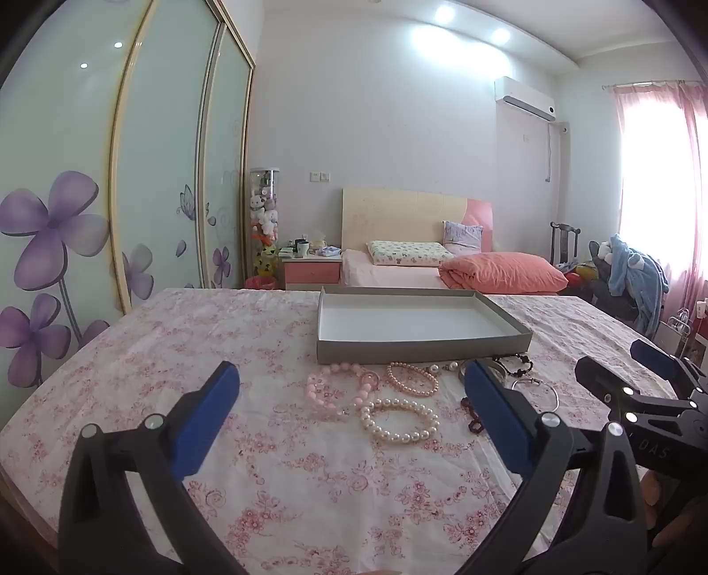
Q1. What's the distance to the table at pixel (133,354) from the camera position?
A1. 0.3 m

Q2. Okay, the bed at pixel (398,276) versus the wardrobe at pixel (155,177): which one's closer to the camera?
A2. the wardrobe

Q3. Of the empty grey box at pixel (425,350) and the spot at (300,275), is the latter farther from the camera? Answer yes or no.
A3. yes

Q4. Need the closer of the spot at (428,379) and the spot at (392,77) to the camera.
A4. the spot at (428,379)

Q5. What is the depth value of the spot at (396,140)?
A5. 2.2 m

Q6. Let me know the depth of the spot at (538,125).
A6. 2.2 m

Q7. From where this photo was taken, how far away is the spot at (425,149)?
A7. 2.3 m

